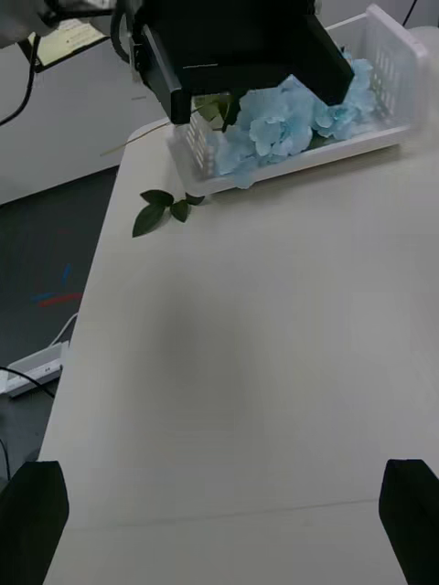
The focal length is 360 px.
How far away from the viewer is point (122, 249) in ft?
1.982

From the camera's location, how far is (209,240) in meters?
0.540

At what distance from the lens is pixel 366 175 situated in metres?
0.519

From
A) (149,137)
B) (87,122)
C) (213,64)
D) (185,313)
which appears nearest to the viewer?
(213,64)

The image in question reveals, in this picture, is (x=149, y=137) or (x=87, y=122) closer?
(x=149, y=137)

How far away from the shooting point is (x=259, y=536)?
0.284m

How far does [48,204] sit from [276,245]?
2522mm

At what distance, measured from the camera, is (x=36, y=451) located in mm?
1298

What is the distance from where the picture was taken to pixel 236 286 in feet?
1.520

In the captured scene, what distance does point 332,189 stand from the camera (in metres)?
0.523

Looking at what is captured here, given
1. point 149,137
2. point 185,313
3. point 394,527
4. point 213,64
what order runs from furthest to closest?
point 149,137 → point 185,313 → point 213,64 → point 394,527

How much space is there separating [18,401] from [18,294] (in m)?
0.719

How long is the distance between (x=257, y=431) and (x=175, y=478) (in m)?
0.088

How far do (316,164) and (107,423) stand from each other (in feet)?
1.582

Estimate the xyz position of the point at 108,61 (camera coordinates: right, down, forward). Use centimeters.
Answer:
(-63.4, -138.5, 212.1)

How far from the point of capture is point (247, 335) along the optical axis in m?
0.410

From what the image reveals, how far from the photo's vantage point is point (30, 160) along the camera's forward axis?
249.9cm

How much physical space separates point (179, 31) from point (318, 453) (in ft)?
1.093

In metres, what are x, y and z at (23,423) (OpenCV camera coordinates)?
(-0.750, 0.510, 1.395)

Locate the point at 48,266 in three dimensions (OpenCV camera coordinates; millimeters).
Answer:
(-960, -157, 2061)

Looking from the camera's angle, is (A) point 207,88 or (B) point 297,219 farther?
(B) point 297,219

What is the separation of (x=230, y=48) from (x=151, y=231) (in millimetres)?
389

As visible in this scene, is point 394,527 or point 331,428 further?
point 331,428
